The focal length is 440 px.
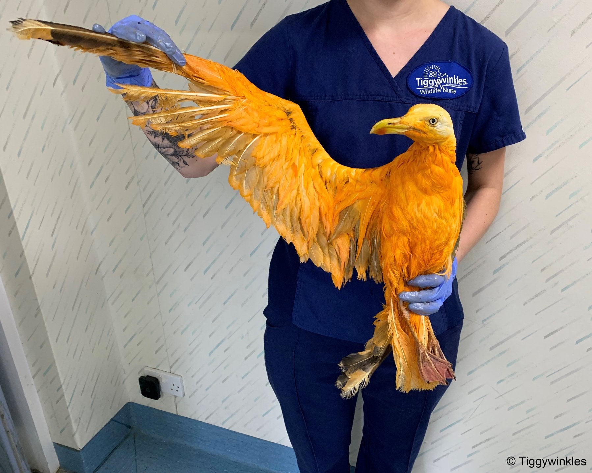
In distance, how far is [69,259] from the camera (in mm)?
1378

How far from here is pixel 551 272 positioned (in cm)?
110

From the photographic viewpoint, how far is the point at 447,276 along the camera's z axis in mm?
815

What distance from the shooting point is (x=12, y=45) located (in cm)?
108

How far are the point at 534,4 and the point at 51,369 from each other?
1626 mm

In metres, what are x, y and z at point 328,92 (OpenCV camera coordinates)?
(0.06, -0.29, 0.88)

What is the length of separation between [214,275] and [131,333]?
47 centimetres

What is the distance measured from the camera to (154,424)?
1.75m

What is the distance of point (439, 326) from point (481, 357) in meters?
0.40

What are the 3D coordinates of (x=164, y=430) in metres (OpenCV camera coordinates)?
(-0.52, 0.76, 1.74)

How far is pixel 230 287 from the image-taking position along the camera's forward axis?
1.42 metres

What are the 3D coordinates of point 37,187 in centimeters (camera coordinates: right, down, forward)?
(-72, -14, 122)

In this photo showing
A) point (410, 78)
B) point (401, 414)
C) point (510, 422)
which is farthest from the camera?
point (510, 422)

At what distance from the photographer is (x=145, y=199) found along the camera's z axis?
1392 mm

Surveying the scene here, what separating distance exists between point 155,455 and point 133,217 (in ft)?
3.04

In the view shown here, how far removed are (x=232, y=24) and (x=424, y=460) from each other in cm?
142

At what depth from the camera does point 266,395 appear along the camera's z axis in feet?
5.02

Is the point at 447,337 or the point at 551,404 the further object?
the point at 551,404

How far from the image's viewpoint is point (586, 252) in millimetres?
1053

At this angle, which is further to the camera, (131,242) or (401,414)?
(131,242)

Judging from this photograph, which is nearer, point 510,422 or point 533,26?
point 533,26

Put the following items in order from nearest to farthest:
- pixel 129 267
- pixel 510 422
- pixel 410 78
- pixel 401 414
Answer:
pixel 410 78, pixel 401 414, pixel 510 422, pixel 129 267

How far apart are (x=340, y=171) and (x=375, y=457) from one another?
2.61 feet
